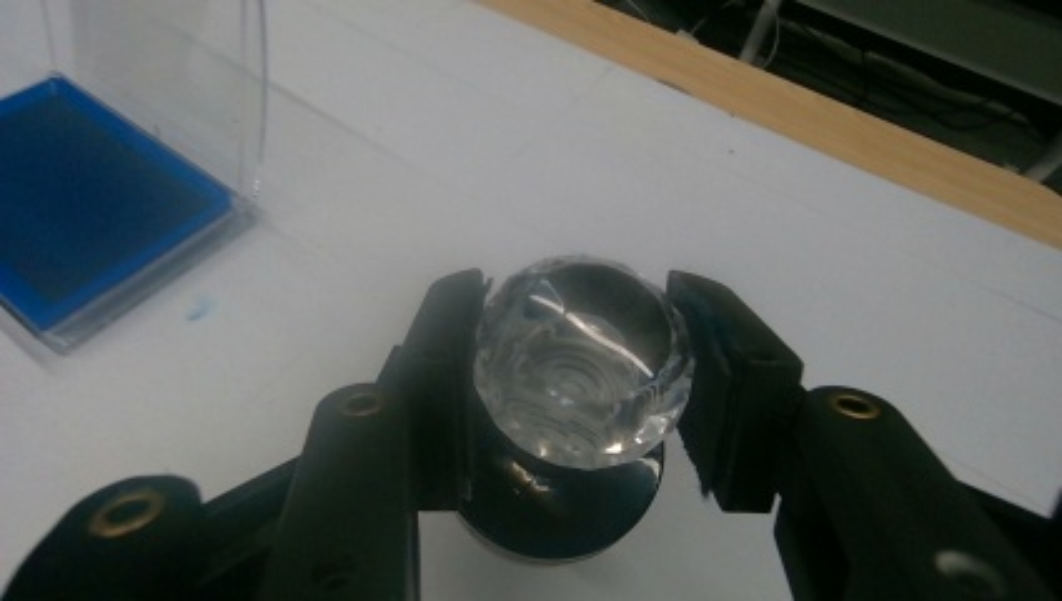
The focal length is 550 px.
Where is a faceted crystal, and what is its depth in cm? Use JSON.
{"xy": [584, 359], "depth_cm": 8.8}
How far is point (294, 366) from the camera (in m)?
0.204
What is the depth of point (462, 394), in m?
0.081
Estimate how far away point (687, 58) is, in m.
0.385
